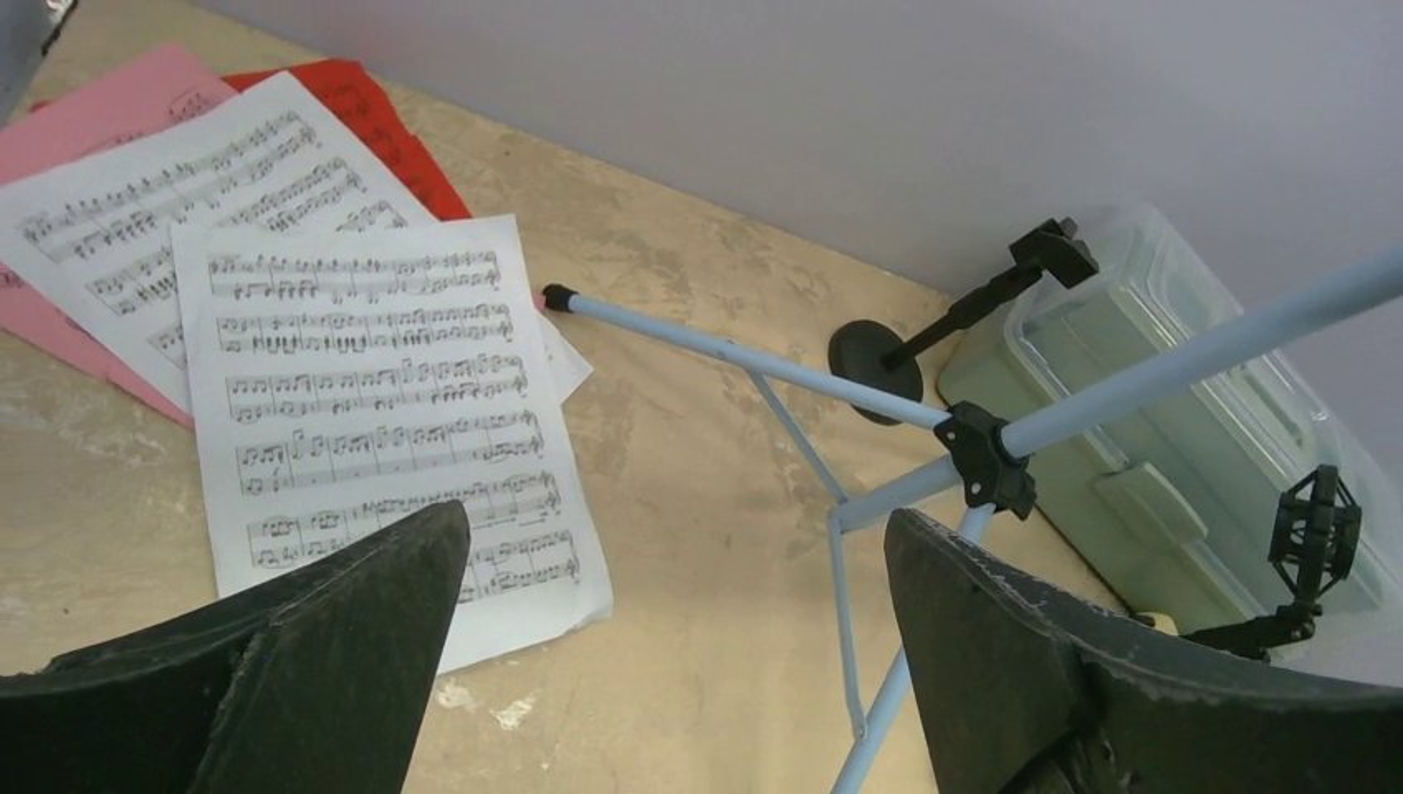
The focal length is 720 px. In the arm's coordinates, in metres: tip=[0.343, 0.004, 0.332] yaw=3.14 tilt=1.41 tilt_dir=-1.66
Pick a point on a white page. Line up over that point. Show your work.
White page: at (373, 392)
Going straight down, the gripper lands at: (417, 709)
Offset right in the image ≈ -0.064 m
Offset up in the image ≈ 0.177 m
Image right, in the arm's axes = (cos(yaw), sin(yaw)) = (cos(3.14), sin(3.14)) = (-1.000, 0.002)
Image up, in the arm's axes = (-sin(yaw), cos(yaw)) = (-0.002, -1.000)
Move = offset right · image right + offset up · image up = -0.064 · (-1.000, 0.002) + 0.177 · (-0.002, -1.000) = (0.064, -0.177) m
New position = tip + move = (0.343, 0.004) + (0.064, -0.177) = (0.407, -0.173) m
Length of the move = √(0.064² + (-0.177)²) = 0.188 m
Lined up already (within 0.02 m)? 0.188 ≥ 0.02, so no
